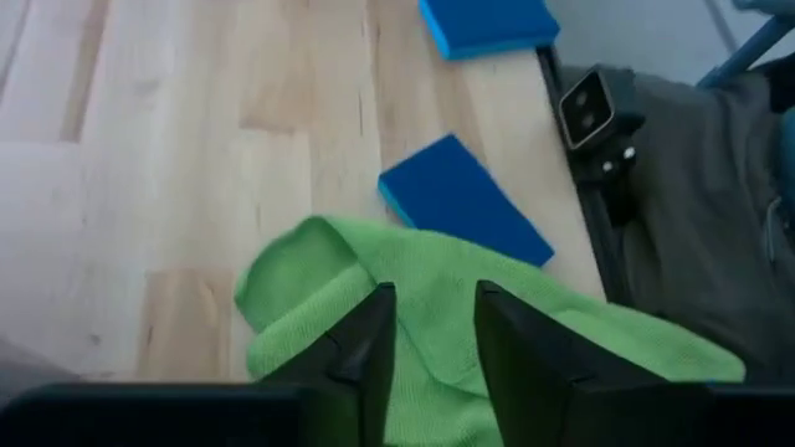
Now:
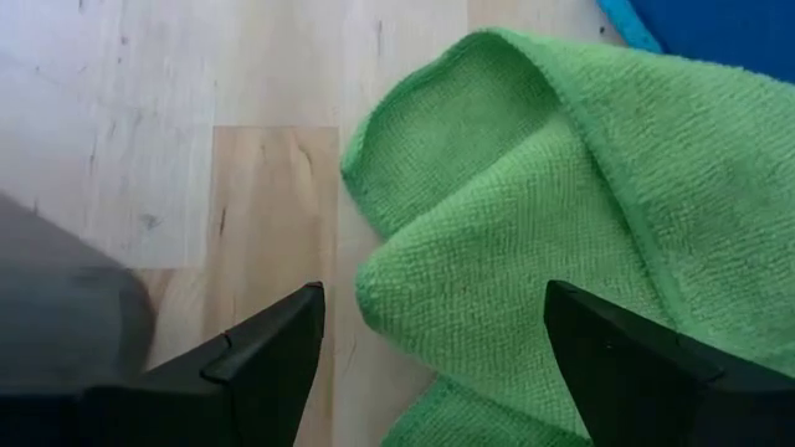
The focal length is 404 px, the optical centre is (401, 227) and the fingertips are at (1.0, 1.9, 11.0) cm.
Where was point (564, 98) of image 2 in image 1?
[357, 251]
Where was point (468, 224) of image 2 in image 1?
[311, 316]
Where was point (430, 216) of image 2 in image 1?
[290, 315]
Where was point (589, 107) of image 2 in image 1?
[369, 255]
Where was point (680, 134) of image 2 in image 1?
[414, 267]
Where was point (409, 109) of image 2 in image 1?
[276, 258]
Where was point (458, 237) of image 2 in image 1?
[306, 324]
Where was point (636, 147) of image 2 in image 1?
[394, 274]
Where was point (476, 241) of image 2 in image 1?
[315, 325]
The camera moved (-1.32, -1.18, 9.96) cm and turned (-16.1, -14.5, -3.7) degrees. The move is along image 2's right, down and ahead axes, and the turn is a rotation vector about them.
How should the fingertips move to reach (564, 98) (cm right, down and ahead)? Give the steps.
Same point in image 1: (357, 251)
Lens distortion: small
Without the rotation = (357, 251) rotated by (16.1, 14.5, 3.7) degrees = (463, 136)
Disparity in x = 463 - 564 = -101 px
Pixels from centre = 463 - 401 = 62 px
Depth = (focal length · move right - pixels from centre · move ahead) / disparity = (404 · (-1.32) - 62 · 9.96) / (-101) = (-533.28 - 617.52) / (-101) = -1150.8 / (-101) = 11.4 cm
Right of the camera = (x - centre x) · depth / focal length = (564 - 401) · 11.4 / 404 = 4.6 cm
Down from the camera = (y - centre y) · depth / focal length = (98 - 227) · 11.4 / 404 = -3.6 cm
Offset = (right, down, depth) - fingertips = (4.6, -3.6, 11.4) - (1.0, 1.9, 11.0) = (3.6, -5.5, 0.4) cm
Between the fingers? no
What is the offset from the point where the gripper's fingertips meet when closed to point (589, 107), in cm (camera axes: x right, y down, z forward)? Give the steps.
Same point in image 1: (369, 255)
Lens distortion: small
Without the rotation = (369, 255) rotated by (16.1, 14.5, 3.7) degrees = (475, 140)
Disparity in x = 475 - 589 = -114 px
Pixels from centre = 475 - 401 = 74 px
Depth = (focal length · move right - pixels from centre · move ahead) / disparity = (404 · (-1.32) - 74 · 9.96) / (-114) = (-533.28 - 737.04) / (-114) = -1270.32 / (-114) = 11.1 cm
Right of the camera = (x - centre x) · depth / focal length = (589 - 401) · 11.1 / 404 = 5.2 cm
Down from the camera = (y - centre y) · depth / focal length = (107 - 227) · 11.1 / 404 = -3.3 cm
Offset = (right, down, depth) - fingertips = (5.2, -3.3, 11.1) - (1.0, 1.9, 11.0) = (4.2, -5.2, 0.1) cm
Between the fingers? no
